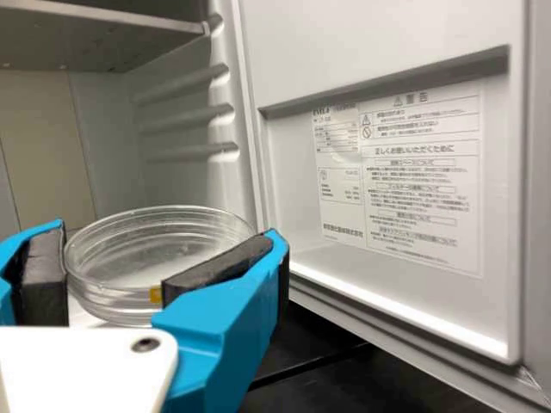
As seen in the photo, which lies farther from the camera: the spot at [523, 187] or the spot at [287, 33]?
The farther one is the spot at [287, 33].
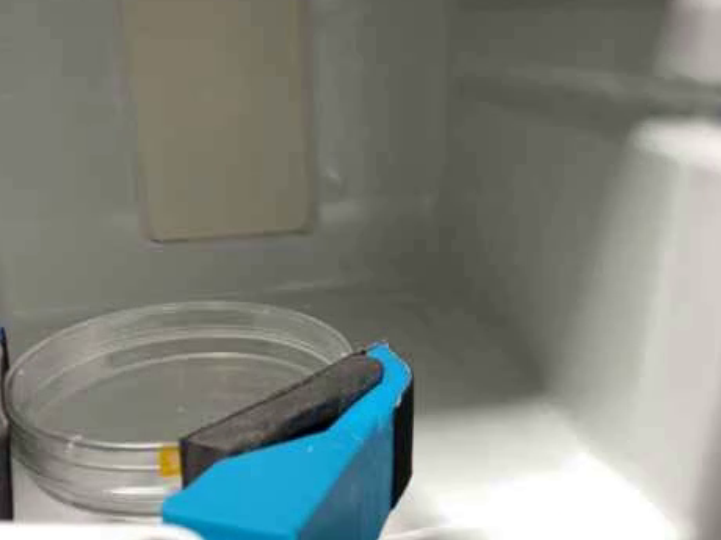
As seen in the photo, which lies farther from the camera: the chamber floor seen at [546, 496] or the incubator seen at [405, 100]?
The farther one is the incubator.
